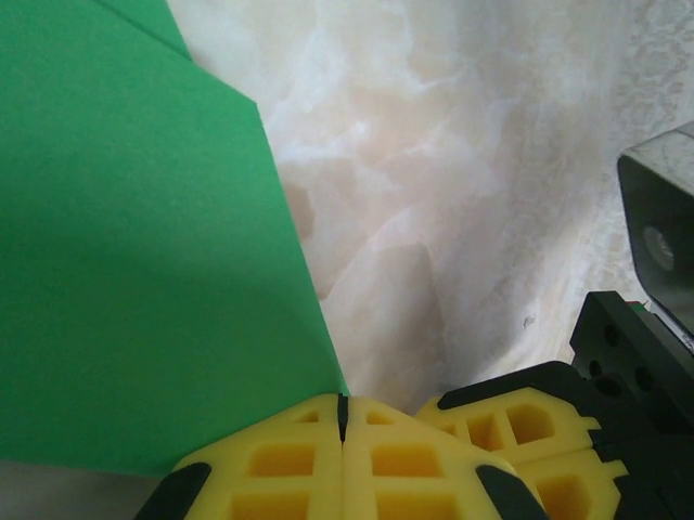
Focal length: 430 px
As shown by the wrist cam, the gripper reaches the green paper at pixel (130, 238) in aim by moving up.
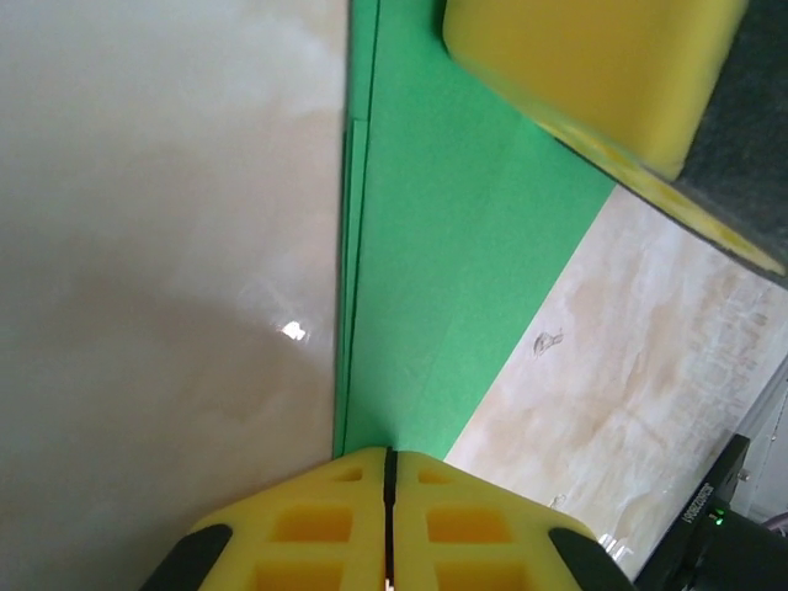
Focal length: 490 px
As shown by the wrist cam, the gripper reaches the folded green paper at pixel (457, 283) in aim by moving up.
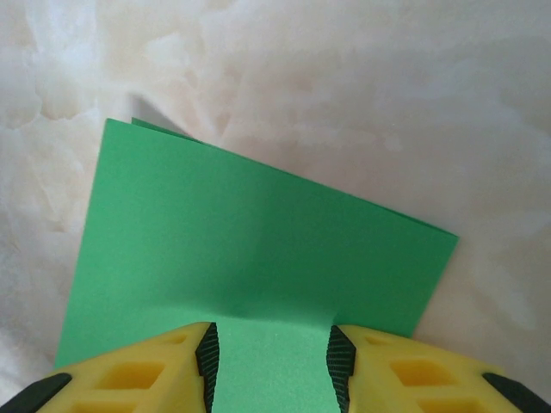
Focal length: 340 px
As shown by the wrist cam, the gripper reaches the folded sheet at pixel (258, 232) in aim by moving up.
